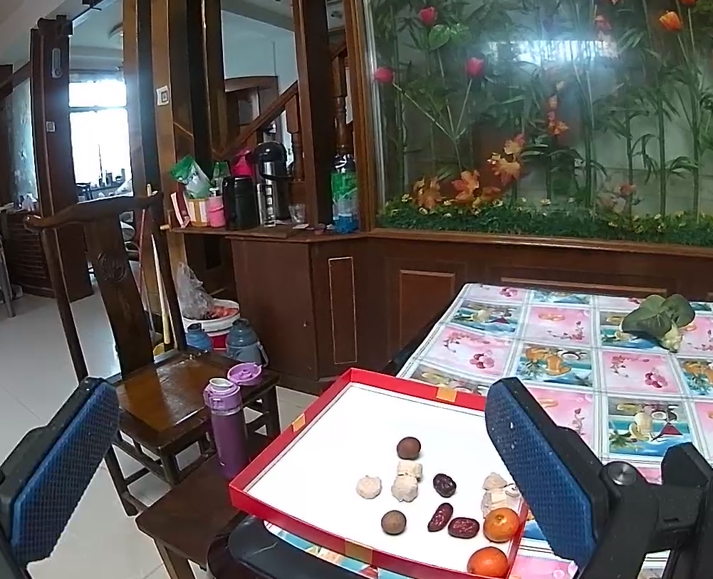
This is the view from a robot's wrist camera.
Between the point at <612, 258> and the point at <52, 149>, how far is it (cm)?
My estimate is 389.0cm.
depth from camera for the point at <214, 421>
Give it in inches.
Approximately 29.4in.
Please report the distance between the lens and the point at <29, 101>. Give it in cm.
Close to 301.8cm.
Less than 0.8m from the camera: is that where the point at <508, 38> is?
No
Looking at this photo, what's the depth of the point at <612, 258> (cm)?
Its depth is about 140.7cm.
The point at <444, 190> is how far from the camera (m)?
The camera is 1.679m from the point at <444, 190>.
